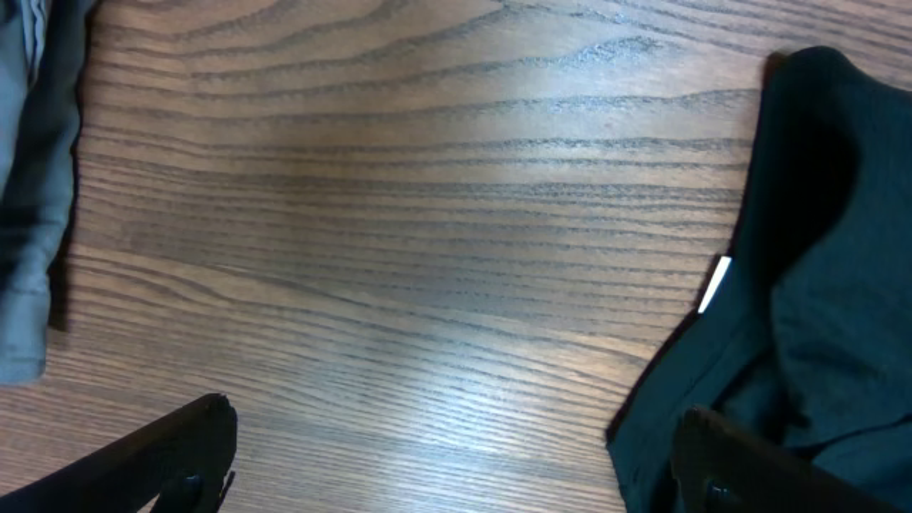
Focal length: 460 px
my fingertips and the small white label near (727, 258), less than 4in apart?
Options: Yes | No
No
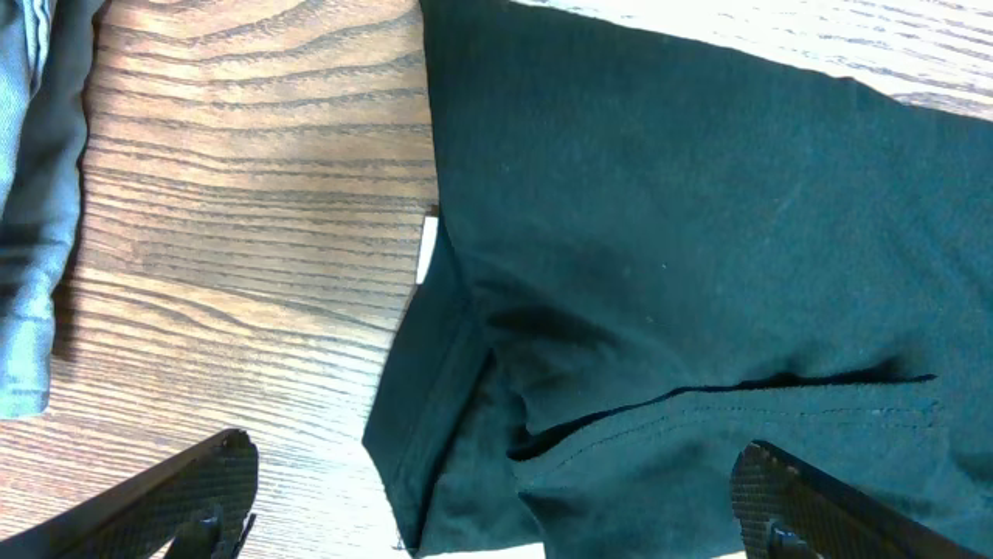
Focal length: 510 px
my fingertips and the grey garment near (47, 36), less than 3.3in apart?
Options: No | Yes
No
